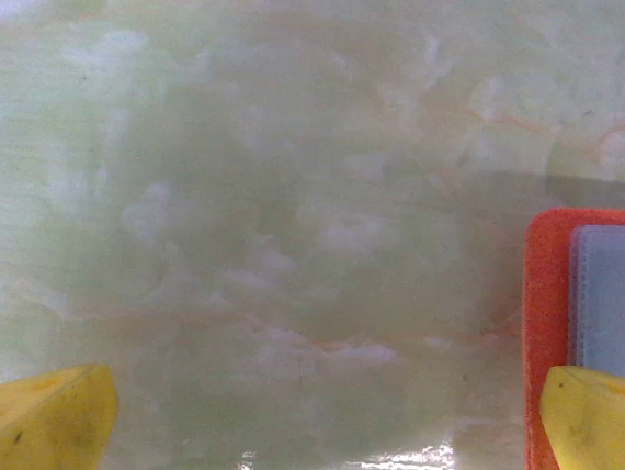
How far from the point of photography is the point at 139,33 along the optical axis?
4.15 inches

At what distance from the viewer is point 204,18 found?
0.351 feet

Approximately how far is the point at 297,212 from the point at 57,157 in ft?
0.194

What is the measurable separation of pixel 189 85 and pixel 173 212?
0.032 m

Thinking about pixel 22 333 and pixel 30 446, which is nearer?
pixel 30 446

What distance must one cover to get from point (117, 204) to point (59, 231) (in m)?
0.015

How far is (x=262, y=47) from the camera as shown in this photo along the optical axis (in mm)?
108

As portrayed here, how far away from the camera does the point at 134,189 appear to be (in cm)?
10.5

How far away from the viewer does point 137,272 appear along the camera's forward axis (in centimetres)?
10.5

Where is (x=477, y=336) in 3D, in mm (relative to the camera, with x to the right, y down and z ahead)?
(44, 27, 114)

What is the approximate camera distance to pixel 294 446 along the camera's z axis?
0.109m

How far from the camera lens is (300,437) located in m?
0.109

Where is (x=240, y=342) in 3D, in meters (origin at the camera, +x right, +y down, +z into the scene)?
(-0.018, 0.026, 0.108)

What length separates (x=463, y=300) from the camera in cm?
11.3

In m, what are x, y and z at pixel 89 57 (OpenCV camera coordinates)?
(-0.054, -0.043, 0.104)

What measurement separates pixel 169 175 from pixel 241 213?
0.78 inches

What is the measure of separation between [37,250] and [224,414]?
60 millimetres

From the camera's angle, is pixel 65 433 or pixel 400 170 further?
pixel 400 170

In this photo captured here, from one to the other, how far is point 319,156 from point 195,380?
6.3cm

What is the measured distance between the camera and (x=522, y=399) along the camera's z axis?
0.377 feet

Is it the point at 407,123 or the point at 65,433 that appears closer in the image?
the point at 65,433
